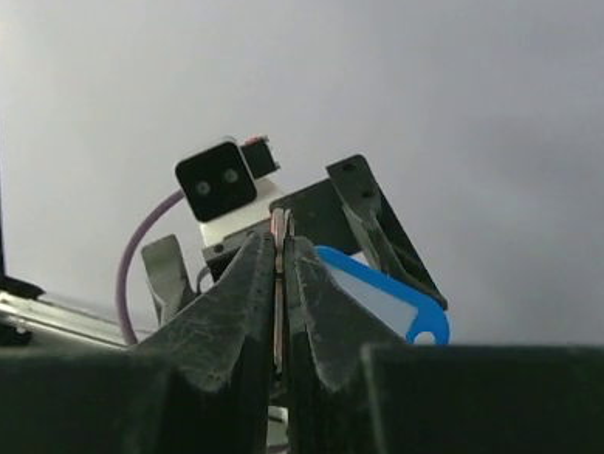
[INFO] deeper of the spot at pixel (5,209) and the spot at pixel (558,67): the spot at pixel (5,209)
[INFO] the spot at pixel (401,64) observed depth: 0.638 m
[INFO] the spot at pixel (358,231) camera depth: 0.307 m
